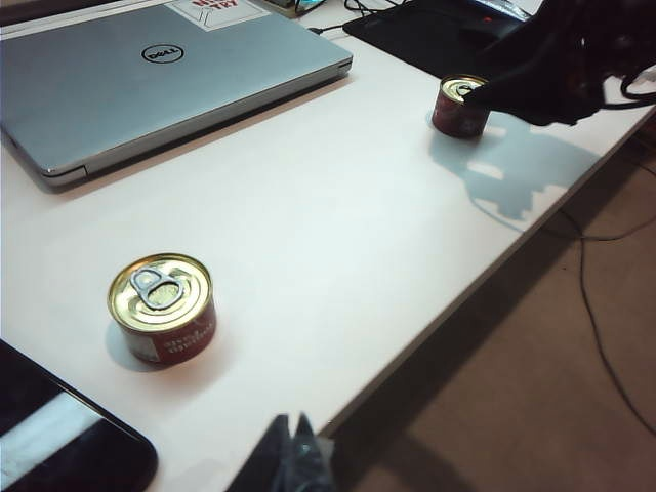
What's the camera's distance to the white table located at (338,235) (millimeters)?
345 millimeters.
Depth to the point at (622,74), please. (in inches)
13.3 inches.
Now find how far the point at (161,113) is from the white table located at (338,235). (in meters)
0.187 meters.
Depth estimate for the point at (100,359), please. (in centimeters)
26.2 centimeters.
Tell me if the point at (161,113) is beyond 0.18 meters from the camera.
Yes.
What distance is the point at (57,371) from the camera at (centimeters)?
25.5 centimeters.
